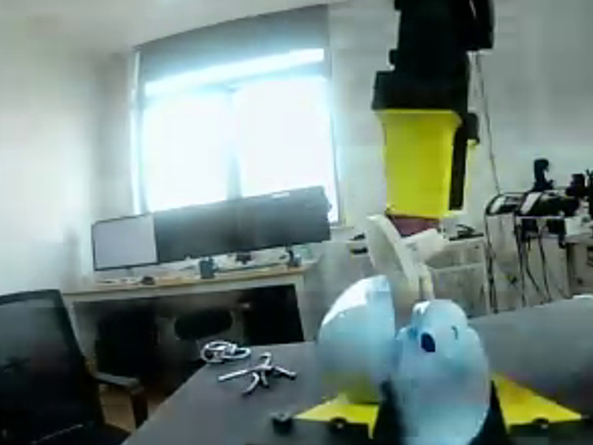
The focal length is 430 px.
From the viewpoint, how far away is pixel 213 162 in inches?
120.32

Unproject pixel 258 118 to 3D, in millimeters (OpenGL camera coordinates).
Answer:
(-297, 724, -2974)

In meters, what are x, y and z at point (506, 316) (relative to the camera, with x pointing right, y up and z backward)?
(0.346, -0.163, -0.641)

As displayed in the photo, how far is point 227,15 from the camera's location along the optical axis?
9.237 feet

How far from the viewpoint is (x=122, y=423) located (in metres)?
1.98

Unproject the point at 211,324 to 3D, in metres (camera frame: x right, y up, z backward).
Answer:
(-0.442, -0.492, -2.057)

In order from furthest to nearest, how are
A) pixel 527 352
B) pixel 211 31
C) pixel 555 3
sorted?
1. pixel 211 31
2. pixel 555 3
3. pixel 527 352

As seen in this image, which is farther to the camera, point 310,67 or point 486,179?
point 310,67

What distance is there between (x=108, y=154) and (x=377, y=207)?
2128 mm

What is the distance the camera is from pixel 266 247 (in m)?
2.53

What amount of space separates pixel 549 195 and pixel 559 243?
0.795 feet

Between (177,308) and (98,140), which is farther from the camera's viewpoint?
(98,140)

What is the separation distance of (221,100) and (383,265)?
2.08 metres

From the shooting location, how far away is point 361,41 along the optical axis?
2.75 m

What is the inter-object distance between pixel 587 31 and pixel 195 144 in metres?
2.99

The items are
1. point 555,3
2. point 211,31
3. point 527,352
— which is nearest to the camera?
point 527,352

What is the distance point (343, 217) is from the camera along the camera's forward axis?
2.80m

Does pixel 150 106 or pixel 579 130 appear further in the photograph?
pixel 150 106

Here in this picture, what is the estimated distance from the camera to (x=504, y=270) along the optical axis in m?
2.31

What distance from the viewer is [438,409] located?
0.292 ft

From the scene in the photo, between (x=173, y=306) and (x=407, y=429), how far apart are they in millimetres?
2884

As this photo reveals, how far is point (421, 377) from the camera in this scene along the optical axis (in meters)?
0.09

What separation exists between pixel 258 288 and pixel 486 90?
191.2cm
